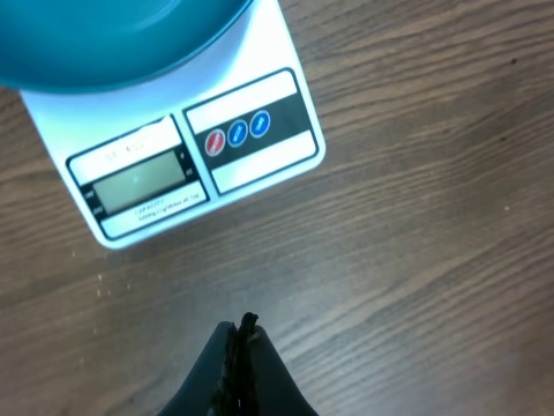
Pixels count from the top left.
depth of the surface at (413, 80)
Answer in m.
0.252
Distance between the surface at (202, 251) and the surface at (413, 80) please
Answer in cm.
17.8
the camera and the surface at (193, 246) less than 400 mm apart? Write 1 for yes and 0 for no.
1
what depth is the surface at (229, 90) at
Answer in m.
0.212
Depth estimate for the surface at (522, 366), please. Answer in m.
0.305
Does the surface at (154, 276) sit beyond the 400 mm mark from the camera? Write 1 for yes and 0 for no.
0
